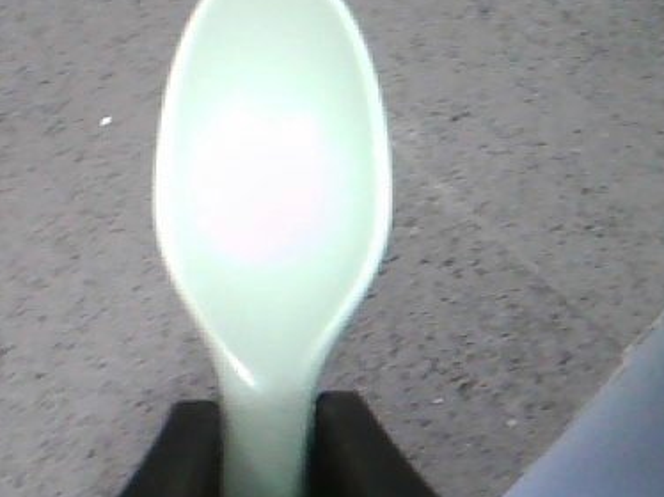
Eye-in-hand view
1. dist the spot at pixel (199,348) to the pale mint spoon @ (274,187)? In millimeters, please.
Straight line: 210 mm.
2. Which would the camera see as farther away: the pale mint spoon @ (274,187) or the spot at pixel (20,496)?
The spot at pixel (20,496) is farther.
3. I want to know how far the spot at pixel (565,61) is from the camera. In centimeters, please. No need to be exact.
Depth: 40 cm.
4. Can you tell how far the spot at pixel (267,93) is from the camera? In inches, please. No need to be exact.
The spot at pixel (267,93) sits about 5 in away.
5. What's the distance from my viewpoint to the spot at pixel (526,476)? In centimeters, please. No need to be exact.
I'd say 31 cm.
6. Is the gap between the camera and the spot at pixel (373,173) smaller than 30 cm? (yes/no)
yes
